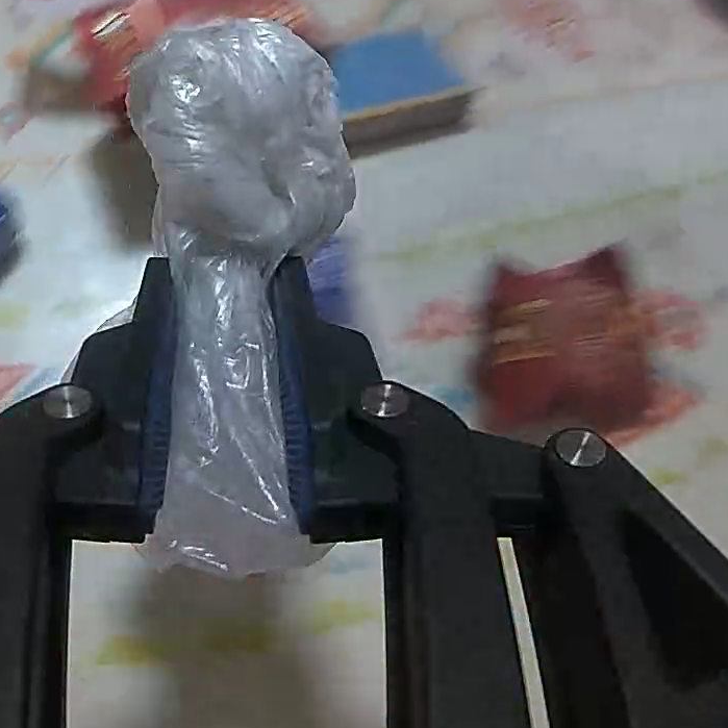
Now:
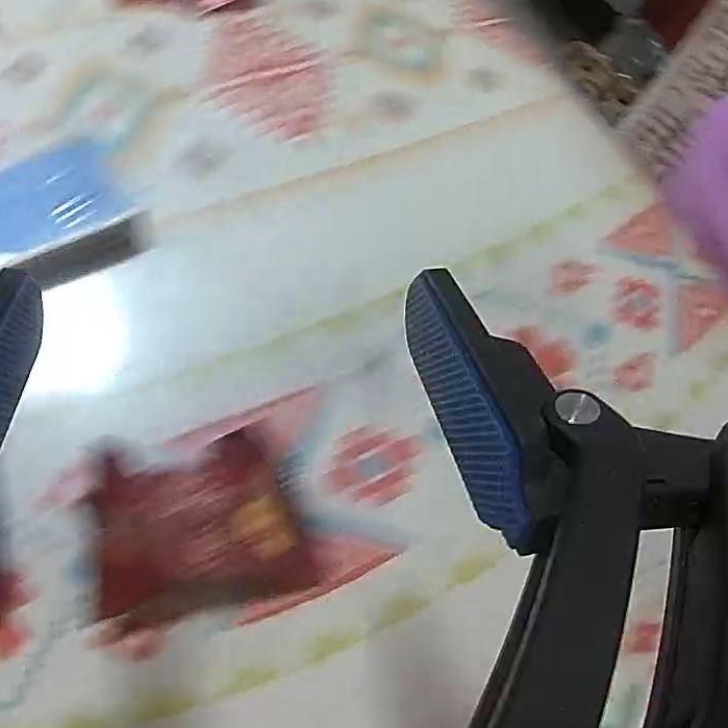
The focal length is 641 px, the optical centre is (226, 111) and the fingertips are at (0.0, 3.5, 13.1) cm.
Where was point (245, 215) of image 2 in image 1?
[547, 112]
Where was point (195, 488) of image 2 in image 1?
[582, 287]
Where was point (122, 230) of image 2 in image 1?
[459, 105]
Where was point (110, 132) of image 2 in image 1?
[427, 37]
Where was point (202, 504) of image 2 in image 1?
[589, 301]
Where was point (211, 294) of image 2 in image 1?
[531, 167]
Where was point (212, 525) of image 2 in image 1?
[595, 324]
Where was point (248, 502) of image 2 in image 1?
[619, 305]
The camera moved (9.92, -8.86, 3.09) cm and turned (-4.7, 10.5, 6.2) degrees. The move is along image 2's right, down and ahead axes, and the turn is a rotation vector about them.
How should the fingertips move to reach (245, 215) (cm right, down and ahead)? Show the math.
In image 1: (547, 112)
Lens distortion: large, but it mostly cancels out here
Without the rotation = (547, 112) rotated by (4.7, -10.5, -6.2) degrees = (408, 35)
Parallax in y = 35 - 215 = -180 px
Pixels from centre = 35 - 111 = -76 px
Depth = (focal length · move down - pixels from centre · move ahead) / parallax = (641 · (-8.86) - (-76) · 3.09) / (-180) = (-5679.26 - (-234.84)) / (-180) = -5444.42 / (-180) = 30.2 cm
Right of the camera = (x - centre x) · depth / focal length = (245 - 226) · 30.2 / 641 = 0.9 cm
Down from the camera = (y - centre y) · depth / focal length = (215 - 111) · 30.2 / 641 = 4.9 cm
Offset = (right, down, depth) - fingertips = (0.9, 4.9, 30.2) - (0.0, 3.5, 13.1) = (0.9, 1.4, 17.1) cm
Would closing now pinch that exact spot? no
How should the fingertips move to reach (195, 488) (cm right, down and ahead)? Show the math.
In image 1: (582, 287)
Lens distortion: too large to triangulate
Estimated depth ≈ 17.9 cm
Right of the camera ≈ -1.0 cm
Down from the camera ≈ 12.1 cm
Offset = (right, down, depth) - fingertips = (-1.0, 12.1, 17.9) - (0.0, 3.5, 13.1) = (-1.0, 8.6, 4.8) cm
Would closing now pinch that exact spot? no
